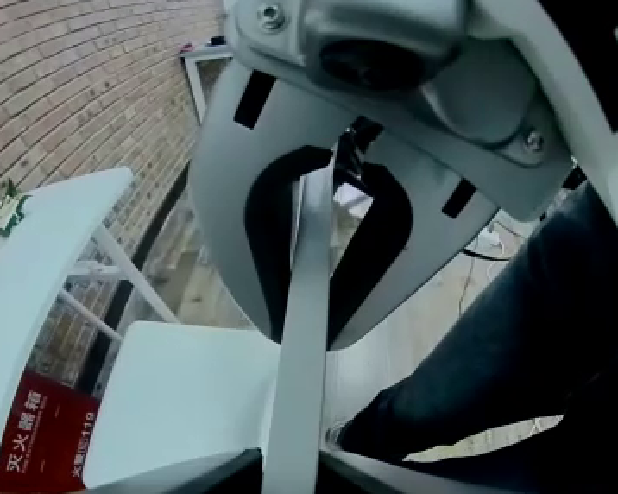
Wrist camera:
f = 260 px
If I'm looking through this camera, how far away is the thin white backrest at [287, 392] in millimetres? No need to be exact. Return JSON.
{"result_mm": 68}
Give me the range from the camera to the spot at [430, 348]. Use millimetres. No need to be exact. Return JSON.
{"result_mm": 958}
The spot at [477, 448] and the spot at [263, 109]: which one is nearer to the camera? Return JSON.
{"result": "spot at [263, 109]"}
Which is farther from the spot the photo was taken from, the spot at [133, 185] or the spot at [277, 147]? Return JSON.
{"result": "spot at [133, 185]"}
